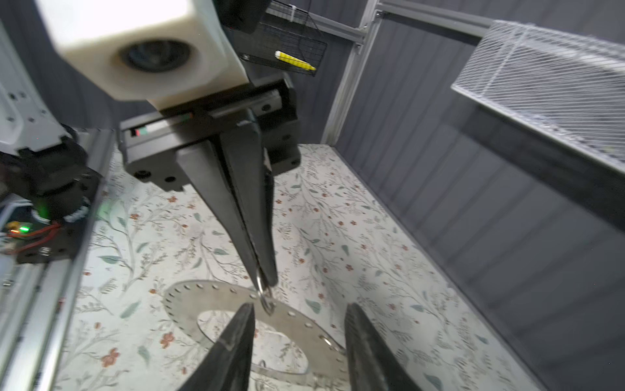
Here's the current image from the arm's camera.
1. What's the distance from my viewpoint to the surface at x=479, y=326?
approx. 46.7 cm
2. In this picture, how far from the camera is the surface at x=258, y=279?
approx. 11.3 cm
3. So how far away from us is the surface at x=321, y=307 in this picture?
approx. 40.8 cm
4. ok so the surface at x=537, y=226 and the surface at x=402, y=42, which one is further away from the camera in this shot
the surface at x=402, y=42
